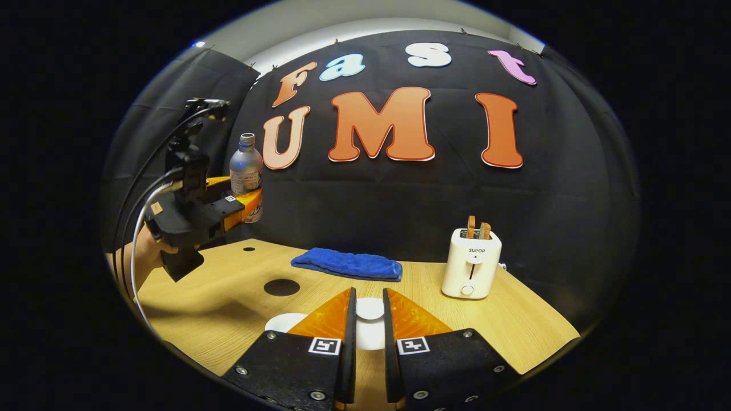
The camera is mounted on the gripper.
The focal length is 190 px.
How far is the spot at column 340, row 182 from me, looking through this camera, in meters? Number only.
0.64
What distance is the spot at column 386, row 125 from the camera at, in meters? Number only.
0.54
Range to the spot at column 376, row 200, in meters? Number only.
0.61
Please report the distance between the lens and the spot at column 380, row 256. Measure in meters. Number only.
0.61
Along the viewing direction, how far away is the spot at column 435, row 134, in meters? Number only.
0.49
What is the distance between the camera and the spot at column 373, row 315, in meters? Number only.
0.11
